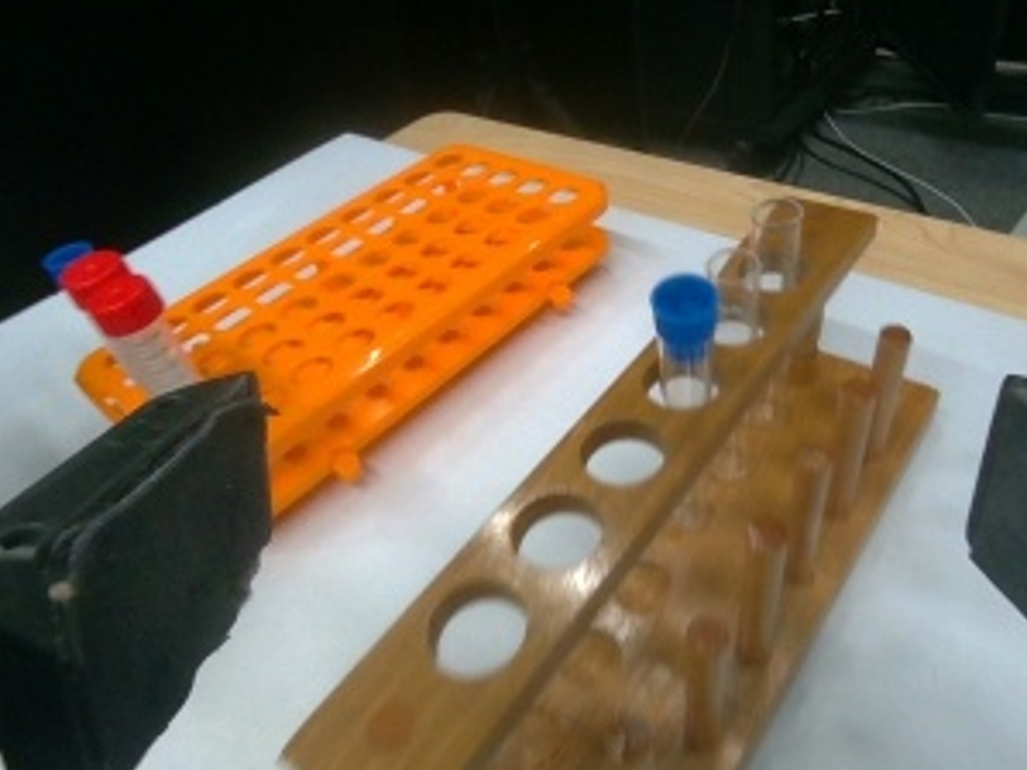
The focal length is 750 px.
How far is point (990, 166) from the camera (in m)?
1.58
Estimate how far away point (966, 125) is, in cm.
172.2
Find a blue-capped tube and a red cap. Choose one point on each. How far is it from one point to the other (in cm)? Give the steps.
Blue-capped tube: at (685, 297), depth: about 18.4 cm
Red cap: at (125, 304), depth: about 22.8 cm
Difference across the image: about 16.3 cm
Depth difference = 22.8 - 18.4 = 4.4 cm
Total distance = sqrt(difference across the image^2 + depth difference^2) = sqrt(16.3^2 + 4.4^2) = 16.9 cm
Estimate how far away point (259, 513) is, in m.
0.09
